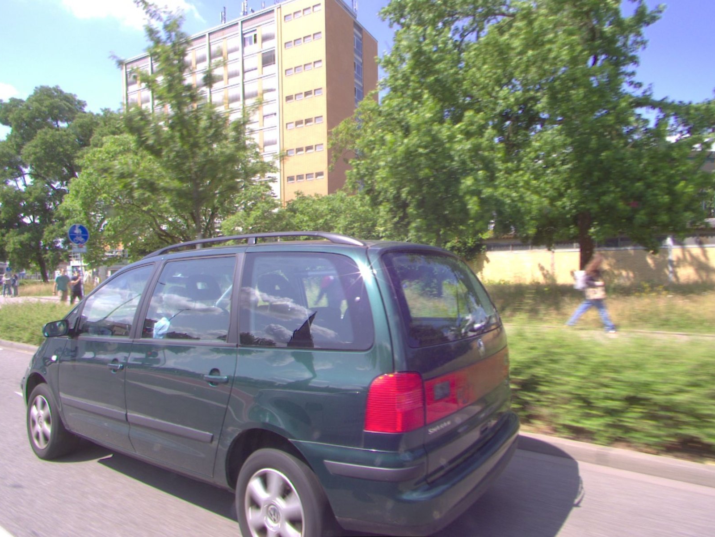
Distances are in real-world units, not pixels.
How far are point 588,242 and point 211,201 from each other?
41.3ft

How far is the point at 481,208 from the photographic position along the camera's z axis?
31.4 ft

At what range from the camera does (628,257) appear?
68.6ft

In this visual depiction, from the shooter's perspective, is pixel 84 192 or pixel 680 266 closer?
pixel 84 192

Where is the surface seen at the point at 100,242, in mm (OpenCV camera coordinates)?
(-11856, -1132, 21052)

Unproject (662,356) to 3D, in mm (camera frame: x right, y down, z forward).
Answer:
(2768, 765, 3818)

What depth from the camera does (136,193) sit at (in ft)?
25.7

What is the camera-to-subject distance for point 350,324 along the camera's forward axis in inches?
113

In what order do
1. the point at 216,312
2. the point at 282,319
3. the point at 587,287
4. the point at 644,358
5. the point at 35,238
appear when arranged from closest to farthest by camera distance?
the point at 282,319, the point at 216,312, the point at 644,358, the point at 587,287, the point at 35,238

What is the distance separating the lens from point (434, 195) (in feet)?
34.1

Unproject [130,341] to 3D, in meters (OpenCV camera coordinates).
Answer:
(-1.55, 0.48, 3.09)

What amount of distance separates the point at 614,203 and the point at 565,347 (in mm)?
8706

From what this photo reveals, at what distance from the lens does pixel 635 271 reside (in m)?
20.7

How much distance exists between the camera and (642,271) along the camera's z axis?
67.5 feet

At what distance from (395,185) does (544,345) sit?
606 centimetres

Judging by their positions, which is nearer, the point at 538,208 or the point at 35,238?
the point at 538,208

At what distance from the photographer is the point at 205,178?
27.2ft

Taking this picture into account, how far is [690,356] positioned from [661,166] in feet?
31.5

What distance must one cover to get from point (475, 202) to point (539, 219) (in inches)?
112

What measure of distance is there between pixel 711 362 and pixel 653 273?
20451 millimetres

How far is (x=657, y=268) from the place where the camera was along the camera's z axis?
20293 millimetres

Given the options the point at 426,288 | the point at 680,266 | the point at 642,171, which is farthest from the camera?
the point at 680,266

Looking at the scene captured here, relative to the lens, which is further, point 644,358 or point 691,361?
point 644,358
